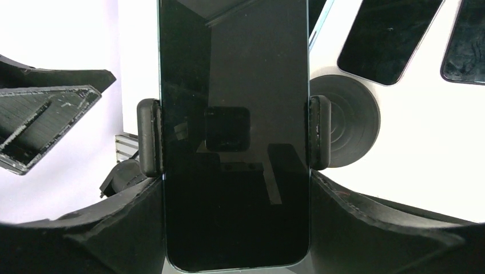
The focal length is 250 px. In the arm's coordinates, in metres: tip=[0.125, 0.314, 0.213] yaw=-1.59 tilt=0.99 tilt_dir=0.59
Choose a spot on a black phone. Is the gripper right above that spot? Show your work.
Black phone: at (464, 61)
Spot straight below the gripper: (342, 135)
Offset right in the picture ≈ 0.102 m
Offset up in the picture ≈ 0.073 m
Picture right, in the arm's axes = (cos(yaw), sin(yaw)) = (cos(-1.59), sin(-1.59)) = (-0.019, -1.000)
Picture up, in the arm's axes = (-sin(yaw), cos(yaw)) = (1.000, -0.019)
Move = offset right × picture right + offset up × picture up = 0.102 × (-0.019, -1.000) + 0.073 × (1.000, -0.019) = (0.071, -0.103) m
Target = tip + move = (0.125, 0.314) + (0.071, -0.103) = (0.196, 0.211) m
Distance to move = √(0.071² + (-0.103)²) = 0.125 m
Lined up (within 0.02 m)? 0.125 ≥ 0.02, so no
